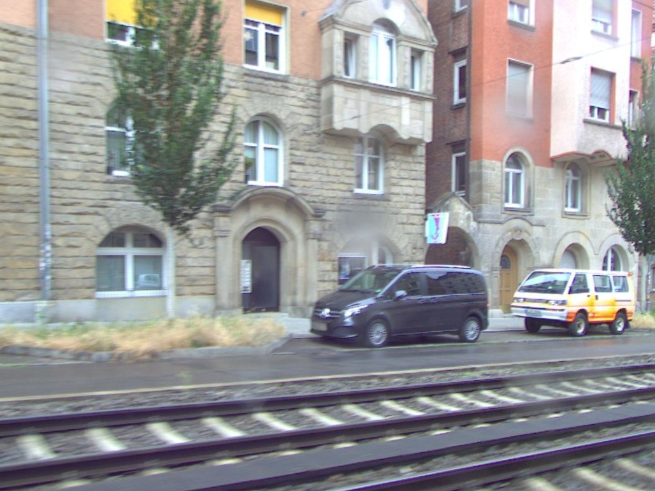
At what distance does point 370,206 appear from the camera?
21080mm

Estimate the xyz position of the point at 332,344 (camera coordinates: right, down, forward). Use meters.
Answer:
(0.09, 2.04, 13.54)

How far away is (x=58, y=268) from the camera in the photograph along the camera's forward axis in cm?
1469

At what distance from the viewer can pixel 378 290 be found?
14.9 m

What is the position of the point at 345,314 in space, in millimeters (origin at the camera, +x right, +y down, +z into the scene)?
(382, 1542, 14522)

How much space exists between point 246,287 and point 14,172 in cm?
728

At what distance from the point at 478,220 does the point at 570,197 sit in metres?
6.99

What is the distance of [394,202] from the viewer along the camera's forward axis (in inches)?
856

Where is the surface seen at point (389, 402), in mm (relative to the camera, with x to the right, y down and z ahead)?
(754, 1882, 7841)

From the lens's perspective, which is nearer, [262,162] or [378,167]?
[262,162]

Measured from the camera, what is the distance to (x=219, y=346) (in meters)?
12.0

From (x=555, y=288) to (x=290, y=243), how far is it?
7834 millimetres

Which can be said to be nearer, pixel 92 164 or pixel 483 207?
pixel 92 164

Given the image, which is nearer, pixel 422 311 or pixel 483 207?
pixel 422 311

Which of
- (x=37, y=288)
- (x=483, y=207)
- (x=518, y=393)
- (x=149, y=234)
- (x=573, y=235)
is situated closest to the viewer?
(x=518, y=393)

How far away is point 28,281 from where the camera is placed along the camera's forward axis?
14230 millimetres

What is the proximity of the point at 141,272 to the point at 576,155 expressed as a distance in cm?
1994

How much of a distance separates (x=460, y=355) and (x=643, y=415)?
182 inches

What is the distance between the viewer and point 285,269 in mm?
19095

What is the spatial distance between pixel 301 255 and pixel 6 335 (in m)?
10.0

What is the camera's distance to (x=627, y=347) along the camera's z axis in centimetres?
1392

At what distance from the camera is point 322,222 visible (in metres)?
19.8

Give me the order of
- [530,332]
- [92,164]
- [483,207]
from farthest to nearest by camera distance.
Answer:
[483,207]
[530,332]
[92,164]
